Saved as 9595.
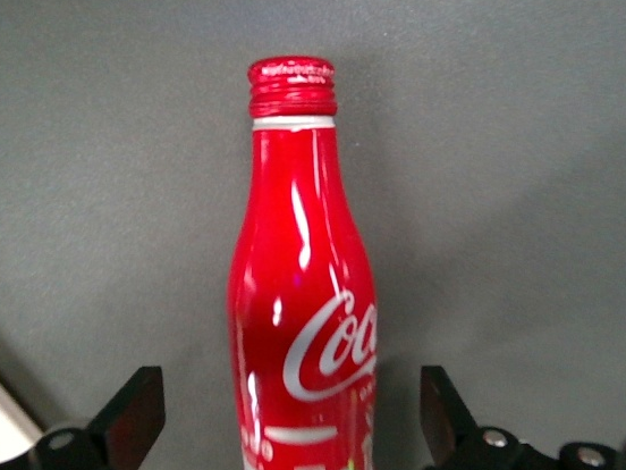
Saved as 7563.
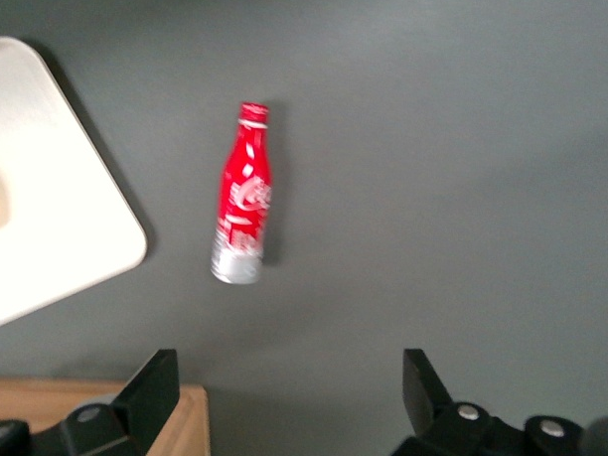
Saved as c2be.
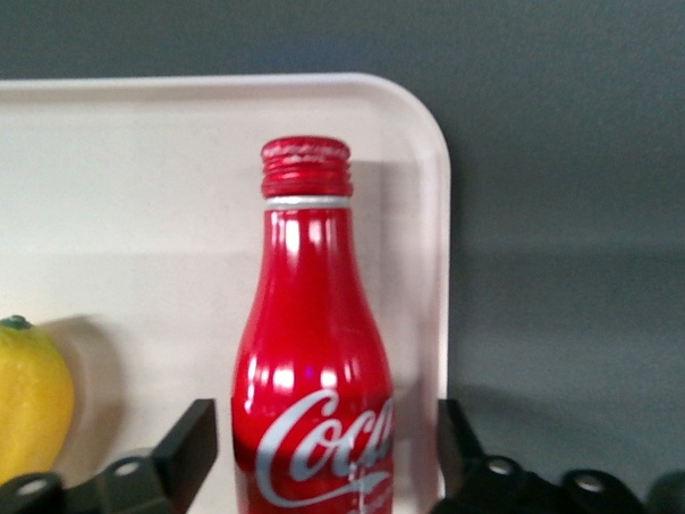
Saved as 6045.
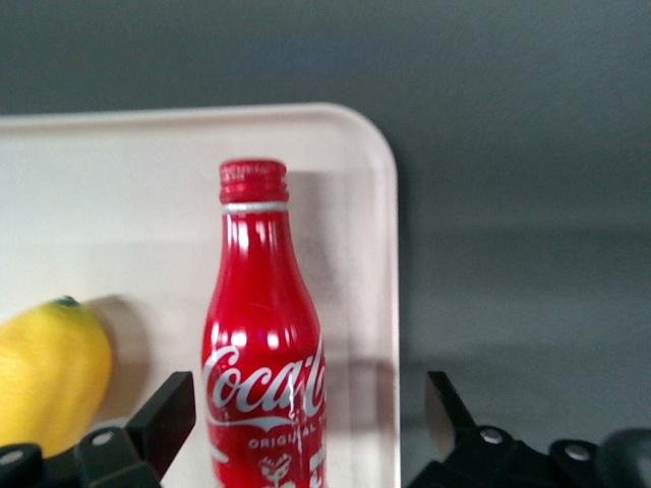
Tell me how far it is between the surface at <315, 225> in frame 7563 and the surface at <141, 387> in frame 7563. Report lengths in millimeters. 338mm.
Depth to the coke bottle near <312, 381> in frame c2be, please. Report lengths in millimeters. 117mm.
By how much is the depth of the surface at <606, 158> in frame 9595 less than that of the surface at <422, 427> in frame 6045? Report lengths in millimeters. 37mm.
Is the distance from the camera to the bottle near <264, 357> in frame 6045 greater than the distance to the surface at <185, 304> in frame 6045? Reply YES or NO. NO.
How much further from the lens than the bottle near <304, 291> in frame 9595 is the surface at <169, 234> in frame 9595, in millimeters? 51mm.
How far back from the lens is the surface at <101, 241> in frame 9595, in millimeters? 180mm.
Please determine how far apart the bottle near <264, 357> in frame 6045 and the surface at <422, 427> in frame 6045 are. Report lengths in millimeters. 107mm.
